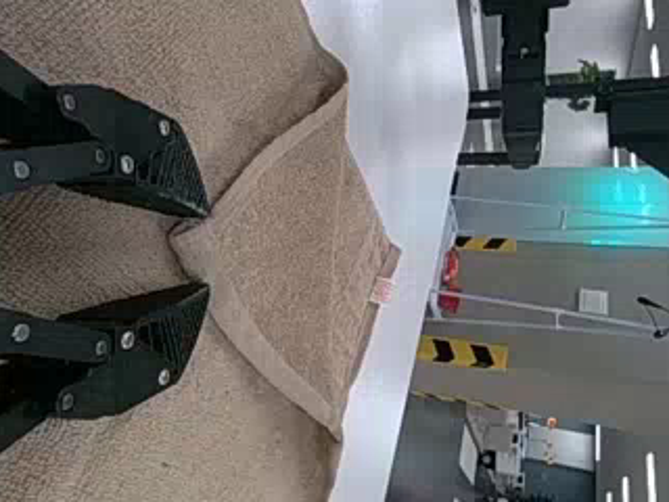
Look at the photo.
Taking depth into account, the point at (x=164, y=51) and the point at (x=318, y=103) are 12.2 cm apart.
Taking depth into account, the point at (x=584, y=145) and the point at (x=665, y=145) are 592.7 cm apart.
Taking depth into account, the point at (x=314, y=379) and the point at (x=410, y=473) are 394.8 cm apart.
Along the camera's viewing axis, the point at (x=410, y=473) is 375.5 cm out.
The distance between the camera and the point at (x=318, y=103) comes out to 29.6 cm.
